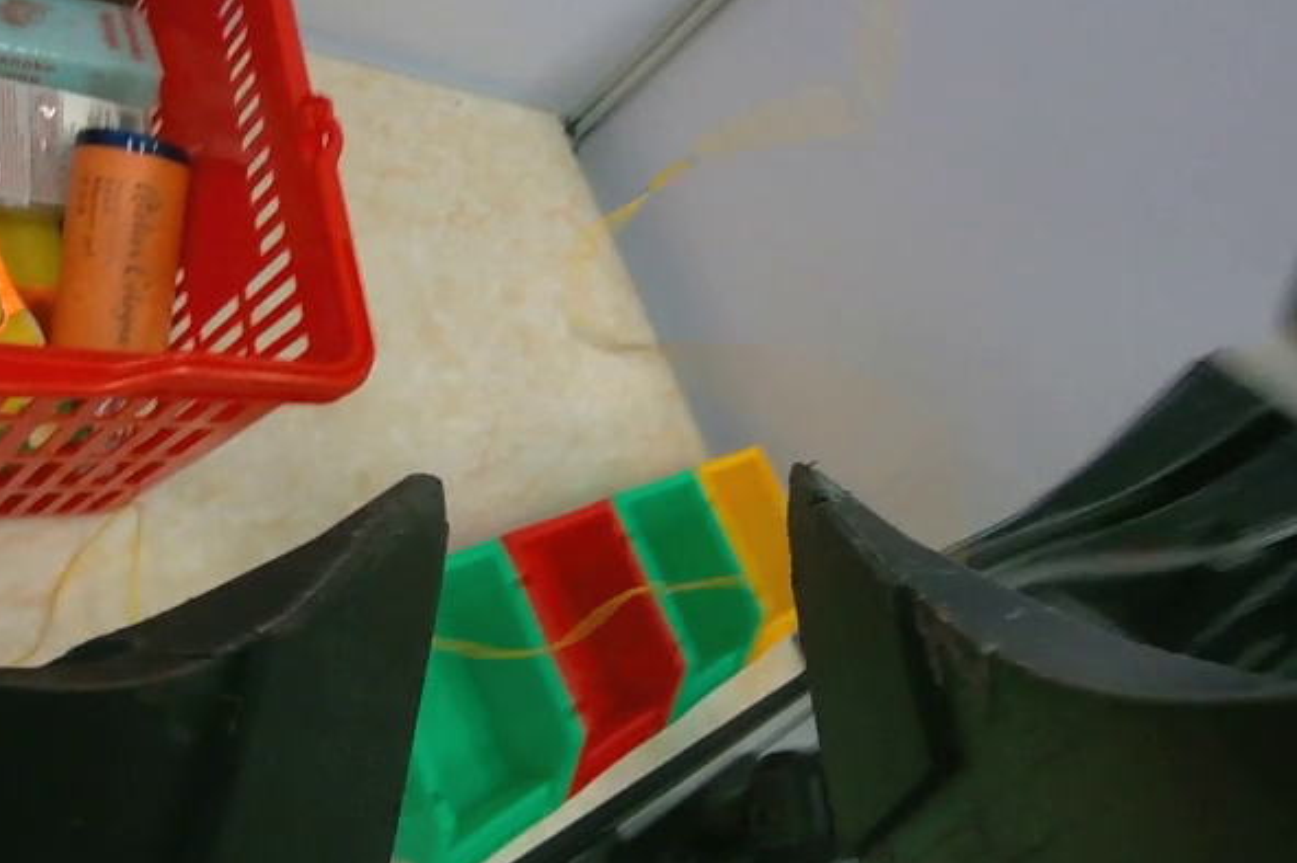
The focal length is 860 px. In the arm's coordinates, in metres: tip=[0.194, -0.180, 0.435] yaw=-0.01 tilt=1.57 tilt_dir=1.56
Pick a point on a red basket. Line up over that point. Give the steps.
Red basket: at (9, 432)
Where the gripper would land: (17, 861)
Error right in the picture ≈ -0.087 m
Error up in the picture ≈ 0.119 m
Picture right, in the arm's axes = (cos(yaw), sin(yaw)) = (cos(-0.01), sin(-0.01)) = (1.000, -0.010)
Picture up, in the arm's axes = (-sin(yaw), cos(yaw)) = (0.010, 1.000)
Move = error right * picture right + error up * picture up = -0.087 * (1.000, -0.010) + 0.119 * (0.010, 1.000) = (-0.086, 0.120) m
Target = tip + move = (0.194, -0.180) + (-0.086, 0.120) = (0.108, -0.060) m
Distance to move = sqrt((-0.086)^2 + 0.120^2) = 0.148 m
Lined up already (within 0.02 m)? 0.148 >= 0.02, so no
